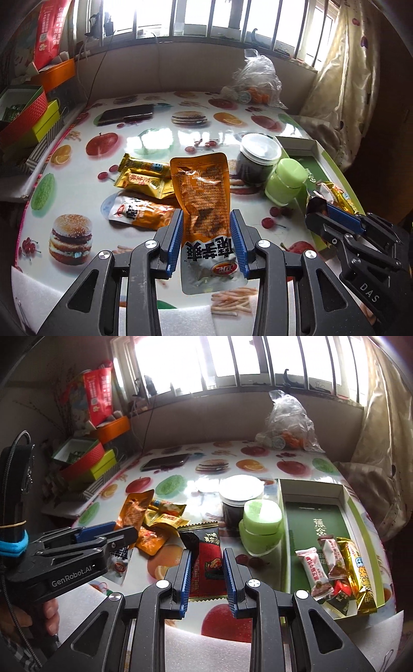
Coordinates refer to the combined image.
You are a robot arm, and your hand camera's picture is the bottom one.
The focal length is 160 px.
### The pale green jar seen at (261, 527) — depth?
About 17.4cm.

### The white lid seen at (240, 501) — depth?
About 21.5cm.

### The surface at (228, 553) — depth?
About 10.9cm.

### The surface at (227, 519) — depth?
About 26.5cm.

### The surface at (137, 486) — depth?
About 43.2cm.

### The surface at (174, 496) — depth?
About 35.6cm.

